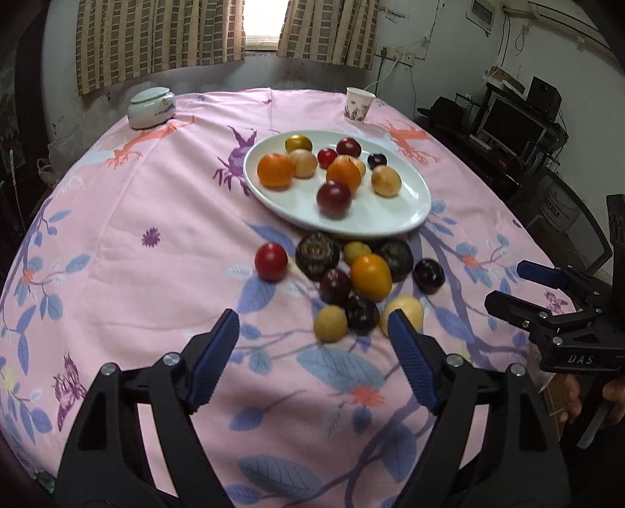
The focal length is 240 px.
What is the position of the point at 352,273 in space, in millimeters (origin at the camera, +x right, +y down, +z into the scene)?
(35, 22, 208)

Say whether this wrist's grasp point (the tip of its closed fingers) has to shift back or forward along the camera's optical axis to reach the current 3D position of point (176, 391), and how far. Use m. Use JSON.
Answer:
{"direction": "back", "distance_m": 0.073}

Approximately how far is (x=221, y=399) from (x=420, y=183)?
35.4cm

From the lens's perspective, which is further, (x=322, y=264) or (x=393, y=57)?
(x=393, y=57)

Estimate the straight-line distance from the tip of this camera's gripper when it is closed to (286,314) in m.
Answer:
0.070

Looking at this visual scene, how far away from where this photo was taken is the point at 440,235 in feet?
0.964

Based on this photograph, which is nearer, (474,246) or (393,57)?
(474,246)

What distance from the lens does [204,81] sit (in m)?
0.892

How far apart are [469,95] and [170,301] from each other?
1776 millimetres

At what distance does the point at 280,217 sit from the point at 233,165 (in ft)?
0.478

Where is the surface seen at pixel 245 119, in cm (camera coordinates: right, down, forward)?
(-15.3, -29.3, 47.6)

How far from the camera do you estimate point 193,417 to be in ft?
0.397

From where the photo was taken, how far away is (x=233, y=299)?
196 mm

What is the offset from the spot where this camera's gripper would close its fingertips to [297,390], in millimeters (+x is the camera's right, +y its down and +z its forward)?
(-10, 60, 9)

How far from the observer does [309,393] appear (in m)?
0.138

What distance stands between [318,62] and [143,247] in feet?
4.011

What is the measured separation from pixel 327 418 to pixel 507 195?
1.116 m

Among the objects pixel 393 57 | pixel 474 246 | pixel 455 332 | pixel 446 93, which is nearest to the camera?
pixel 455 332

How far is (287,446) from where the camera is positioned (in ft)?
0.381

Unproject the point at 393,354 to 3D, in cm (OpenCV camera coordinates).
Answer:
(6.8, 8.8, 17.8)

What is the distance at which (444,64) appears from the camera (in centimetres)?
98.6

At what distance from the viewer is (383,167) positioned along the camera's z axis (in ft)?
1.023

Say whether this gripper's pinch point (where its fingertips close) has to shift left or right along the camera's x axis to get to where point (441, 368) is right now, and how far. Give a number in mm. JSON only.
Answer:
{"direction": "right", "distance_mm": 47}

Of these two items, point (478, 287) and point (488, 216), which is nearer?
point (478, 287)

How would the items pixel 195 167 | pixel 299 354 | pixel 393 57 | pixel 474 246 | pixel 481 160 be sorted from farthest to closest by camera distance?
pixel 393 57 → pixel 481 160 → pixel 195 167 → pixel 474 246 → pixel 299 354

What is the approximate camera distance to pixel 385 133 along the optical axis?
1.623 feet

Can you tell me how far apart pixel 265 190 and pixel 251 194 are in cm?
1.7
